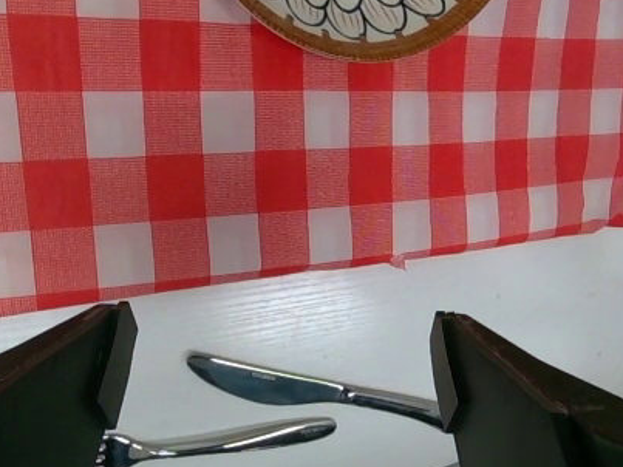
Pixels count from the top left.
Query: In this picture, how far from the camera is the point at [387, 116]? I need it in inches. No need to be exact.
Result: 14 inches
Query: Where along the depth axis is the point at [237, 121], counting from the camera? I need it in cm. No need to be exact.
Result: 32 centimeters
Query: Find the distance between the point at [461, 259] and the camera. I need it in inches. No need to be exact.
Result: 17 inches
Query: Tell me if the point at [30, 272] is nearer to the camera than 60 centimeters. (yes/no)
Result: Yes
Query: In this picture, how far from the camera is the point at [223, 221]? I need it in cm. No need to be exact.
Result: 32 centimeters
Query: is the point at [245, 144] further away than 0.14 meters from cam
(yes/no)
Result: Yes
